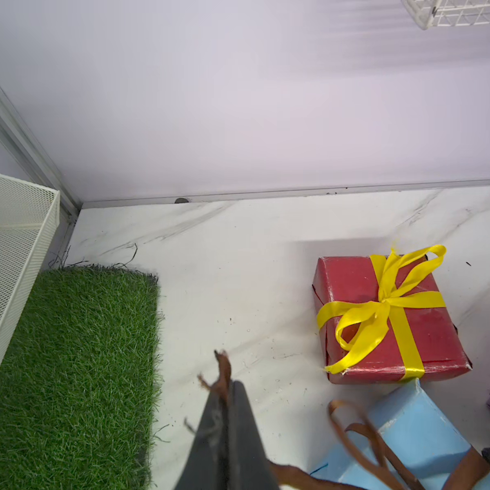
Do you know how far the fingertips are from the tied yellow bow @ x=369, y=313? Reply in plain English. 261 mm from the fingertips.
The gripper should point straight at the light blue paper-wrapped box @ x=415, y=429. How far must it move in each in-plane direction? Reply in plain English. Move the gripper 174 mm to the right and 176 mm down.
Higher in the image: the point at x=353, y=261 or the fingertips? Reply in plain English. The point at x=353, y=261 is higher in the image.
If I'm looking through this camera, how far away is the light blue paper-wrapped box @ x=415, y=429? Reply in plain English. Roughly 258 mm.
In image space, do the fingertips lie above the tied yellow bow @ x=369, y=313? No.
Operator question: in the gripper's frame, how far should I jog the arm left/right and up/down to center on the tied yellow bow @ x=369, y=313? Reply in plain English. To center the tied yellow bow @ x=369, y=313 on the tool axis, the gripper moves 153 mm to the right and 117 mm down.
